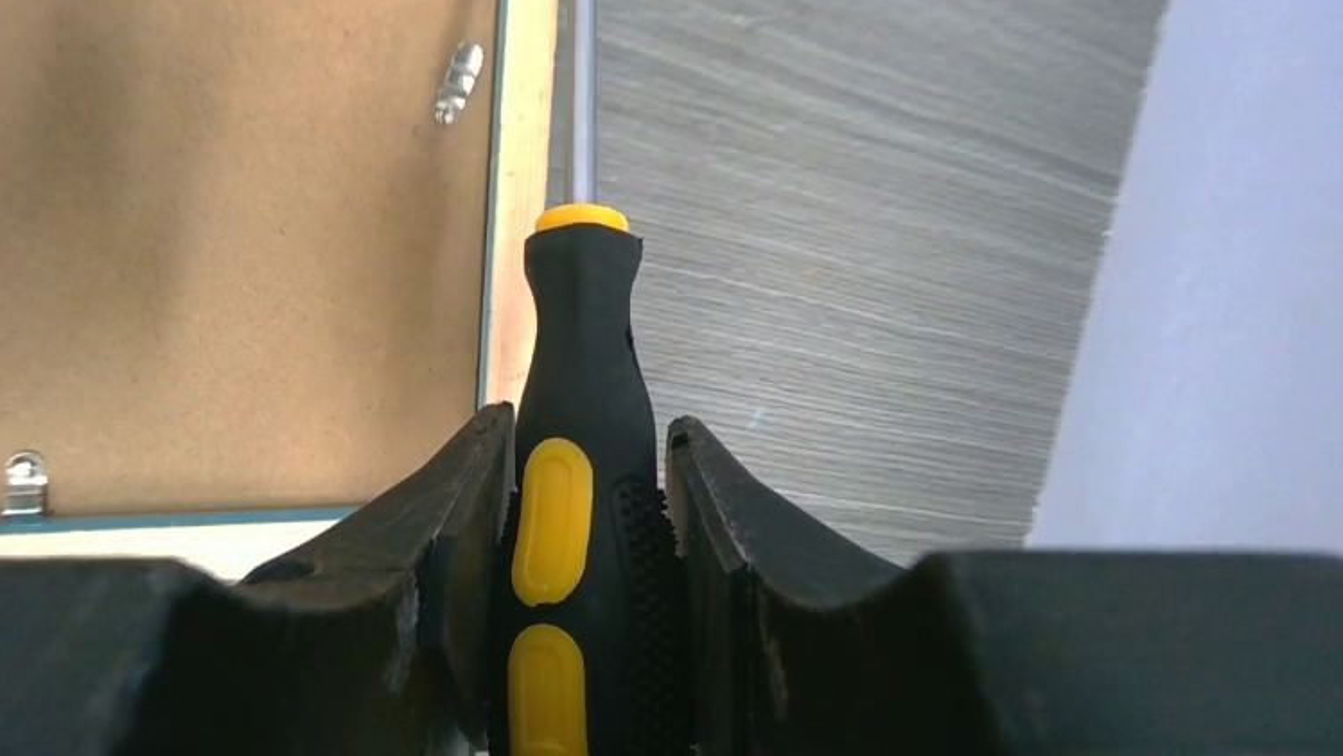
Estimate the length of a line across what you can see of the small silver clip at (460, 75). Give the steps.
True size ~ 2.4 cm
Opposite edges: (441, 122), (474, 44)
Size in pixels = sqrt((474 - 441)**2 + (122 - 44)**2) = 85 px
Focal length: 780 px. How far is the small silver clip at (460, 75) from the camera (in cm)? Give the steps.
Distance from the camera = focal length * true size / size in pixels = 780 * 2.4 / 85 = 22.0 cm
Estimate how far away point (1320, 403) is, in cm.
25.6
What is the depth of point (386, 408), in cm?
22.7
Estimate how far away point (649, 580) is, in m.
0.109
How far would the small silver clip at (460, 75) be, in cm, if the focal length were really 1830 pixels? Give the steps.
Distance from the camera = focal length * true size / size in pixels = 1830 * 2.4 / 85 = 51.7 cm
